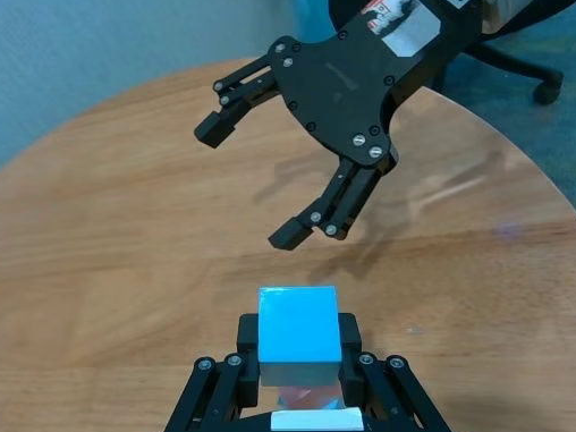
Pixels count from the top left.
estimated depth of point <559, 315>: 24 centimeters
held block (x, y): <298, 323>
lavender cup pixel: not visible
